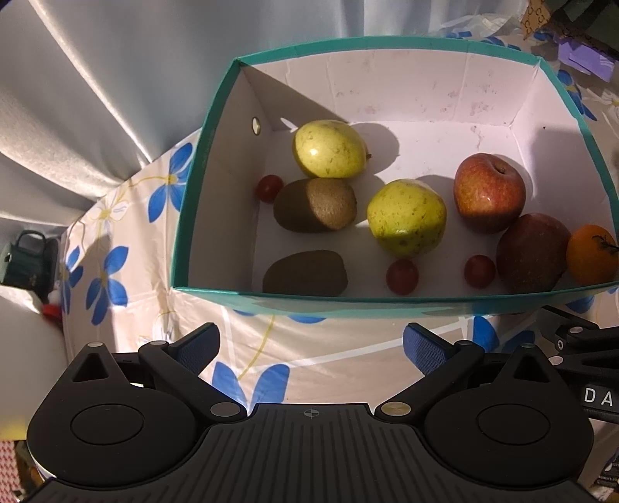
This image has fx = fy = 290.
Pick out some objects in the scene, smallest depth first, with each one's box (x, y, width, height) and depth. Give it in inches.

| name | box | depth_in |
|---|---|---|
| red apple | [496, 213, 75, 81] | 6.2 |
| red apple | [453, 153, 73, 81] | 7.1 |
| dark red round fruit | [464, 255, 32, 34] | 7.8 |
| brown kiwi | [263, 250, 85, 47] | 8.3 |
| dark red round fruit | [386, 258, 33, 38] | 8.3 |
| brown kiwi | [273, 178, 84, 55] | 8.8 |
| dark red round fruit | [256, 175, 28, 29] | 10.2 |

